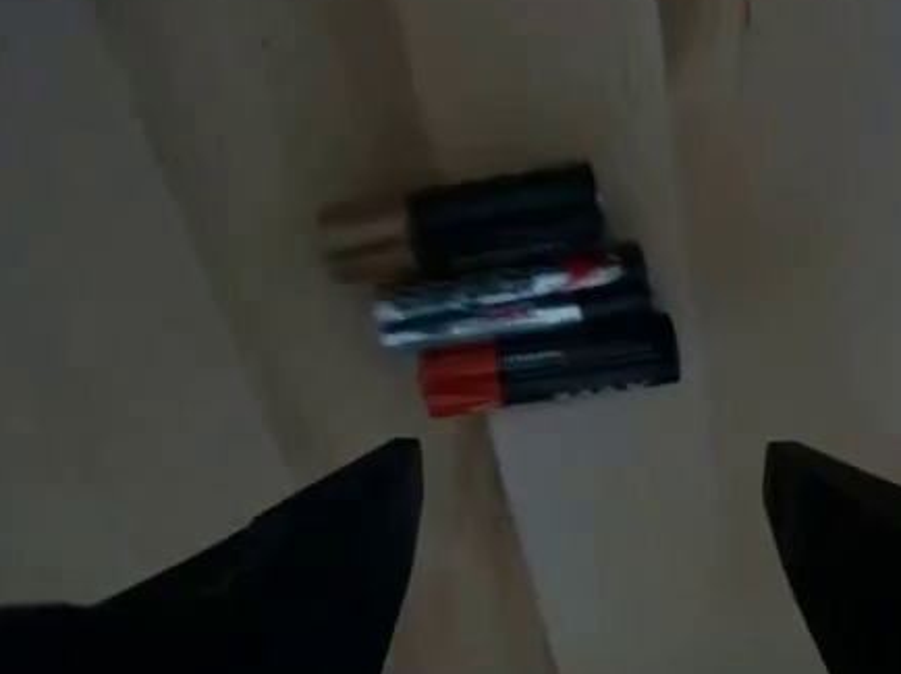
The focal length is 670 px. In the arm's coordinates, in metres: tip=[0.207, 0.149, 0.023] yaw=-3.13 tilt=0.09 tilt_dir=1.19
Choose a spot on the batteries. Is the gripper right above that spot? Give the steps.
Batteries: pixel (517, 316)
Where the gripper would land: (590, 382)
Error right in the image ≈ -0.013 m
Error up in the image ≈ 0.021 m
Image right, in the arm's axes = (cos(yaw), sin(yaw)) = (cos(-3.13), sin(-3.13)) = (-1.000, -0.012)
Image up, in the arm's axes = (-sin(yaw), cos(yaw)) = (0.012, -1.000)
Move = error right × image right + error up × image up = -0.013 × (-1.000, -0.012) + 0.021 × (0.012, -1.000) = (0.013, -0.021) m
Target = tip + move = (0.207, 0.149) + (0.013, -0.021) = (0.220, 0.128) m
Length of the move = √(0.013² + (-0.021)²) = 0.025 m
Lined up (within 0.02 m)? 0.025 ≥ 0.02, so no
